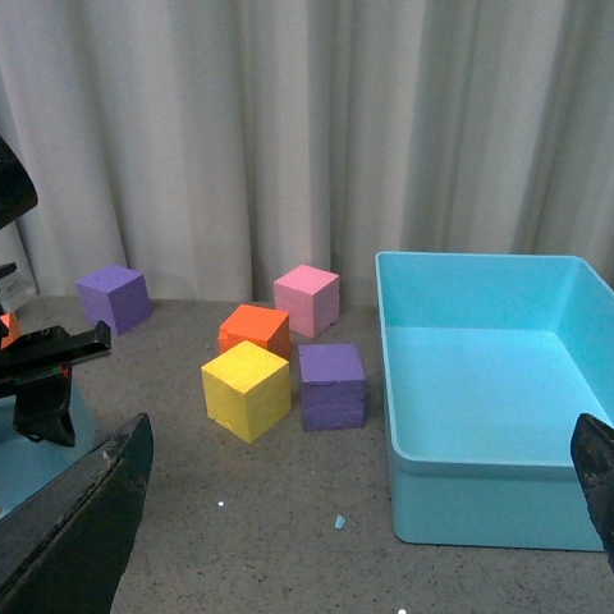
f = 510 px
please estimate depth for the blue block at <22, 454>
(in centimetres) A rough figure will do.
Roughly 30 cm from the viewpoint.
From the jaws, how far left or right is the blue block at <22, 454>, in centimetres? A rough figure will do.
For the blue block at <22, 454>: 18 cm to the left.
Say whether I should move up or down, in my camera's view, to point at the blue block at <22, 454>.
Shift down, then it points at the blue block at <22, 454>.
